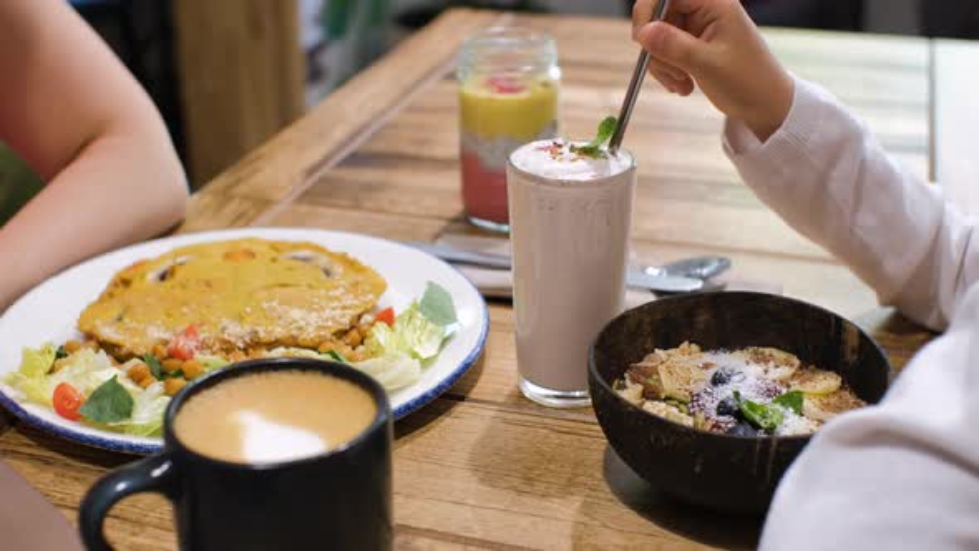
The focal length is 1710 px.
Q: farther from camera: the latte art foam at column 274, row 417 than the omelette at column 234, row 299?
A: no
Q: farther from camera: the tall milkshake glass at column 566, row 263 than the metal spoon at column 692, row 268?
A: no
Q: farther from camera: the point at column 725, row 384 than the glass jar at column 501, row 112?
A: no
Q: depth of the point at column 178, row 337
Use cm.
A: The depth is 93.7 centimeters.
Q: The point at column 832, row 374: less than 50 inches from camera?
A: yes
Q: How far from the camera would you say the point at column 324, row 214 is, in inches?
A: That's 46.5 inches.
